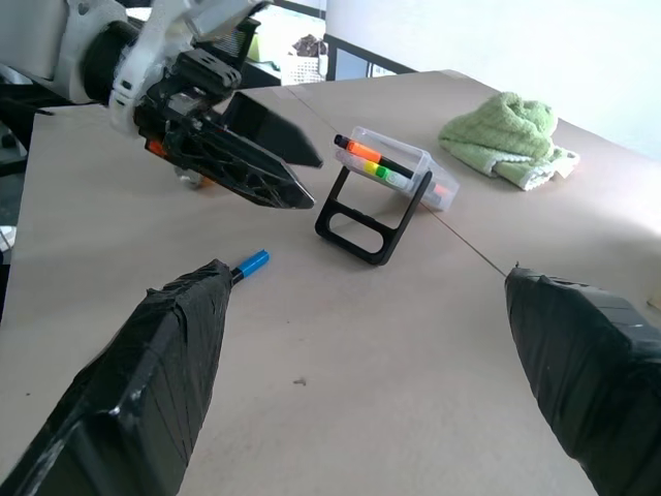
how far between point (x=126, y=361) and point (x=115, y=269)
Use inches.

around 11.6 in

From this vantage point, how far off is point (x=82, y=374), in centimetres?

around 6.1 cm

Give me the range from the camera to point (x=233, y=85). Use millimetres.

around 244 mm

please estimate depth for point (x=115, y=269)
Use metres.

around 0.321 m

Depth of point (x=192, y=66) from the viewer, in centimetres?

around 22.8 cm

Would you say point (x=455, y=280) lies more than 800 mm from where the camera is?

no

